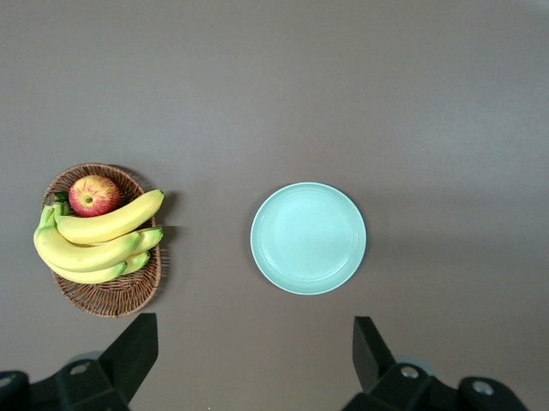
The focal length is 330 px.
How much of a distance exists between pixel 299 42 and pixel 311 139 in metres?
0.161

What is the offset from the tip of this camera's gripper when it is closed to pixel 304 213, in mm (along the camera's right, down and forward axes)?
(58, -54, 424)

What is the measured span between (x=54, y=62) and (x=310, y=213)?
519mm

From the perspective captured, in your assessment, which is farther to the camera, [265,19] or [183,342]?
[183,342]

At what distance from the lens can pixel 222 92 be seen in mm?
570

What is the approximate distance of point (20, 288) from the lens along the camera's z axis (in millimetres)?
633

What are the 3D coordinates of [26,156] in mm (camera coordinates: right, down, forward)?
(-456, -96, 598)

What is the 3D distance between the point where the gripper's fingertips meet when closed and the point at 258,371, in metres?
0.535

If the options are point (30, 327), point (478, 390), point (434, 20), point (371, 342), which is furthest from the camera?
point (30, 327)

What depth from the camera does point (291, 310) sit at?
0.617 m

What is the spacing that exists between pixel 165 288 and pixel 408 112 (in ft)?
1.765

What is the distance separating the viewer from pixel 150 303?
62.8 centimetres

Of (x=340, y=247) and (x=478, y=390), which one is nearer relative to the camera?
(x=478, y=390)

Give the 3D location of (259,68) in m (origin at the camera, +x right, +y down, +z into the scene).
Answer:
(-0.030, -0.240, 0.562)

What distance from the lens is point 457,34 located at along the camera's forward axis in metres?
0.541

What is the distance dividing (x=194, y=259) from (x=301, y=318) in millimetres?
226

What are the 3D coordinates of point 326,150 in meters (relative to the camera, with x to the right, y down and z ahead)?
(0.085, -0.102, 0.576)

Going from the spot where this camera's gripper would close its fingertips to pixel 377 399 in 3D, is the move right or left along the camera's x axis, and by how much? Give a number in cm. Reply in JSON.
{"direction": "right", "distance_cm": 3.6}

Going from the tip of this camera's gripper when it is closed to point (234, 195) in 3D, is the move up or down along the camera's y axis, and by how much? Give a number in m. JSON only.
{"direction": "up", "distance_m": 0.086}

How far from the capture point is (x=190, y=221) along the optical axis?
604 mm

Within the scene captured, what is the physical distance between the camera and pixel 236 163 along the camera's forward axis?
1.923 feet

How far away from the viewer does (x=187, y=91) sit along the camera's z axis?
1.876 feet

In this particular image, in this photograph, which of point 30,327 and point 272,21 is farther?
point 30,327

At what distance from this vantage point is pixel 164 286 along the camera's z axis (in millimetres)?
622

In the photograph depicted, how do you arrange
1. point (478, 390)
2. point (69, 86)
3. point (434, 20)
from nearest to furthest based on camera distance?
point (478, 390)
point (434, 20)
point (69, 86)

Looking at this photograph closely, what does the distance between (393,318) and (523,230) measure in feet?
0.903

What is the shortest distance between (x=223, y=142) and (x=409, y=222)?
356 mm
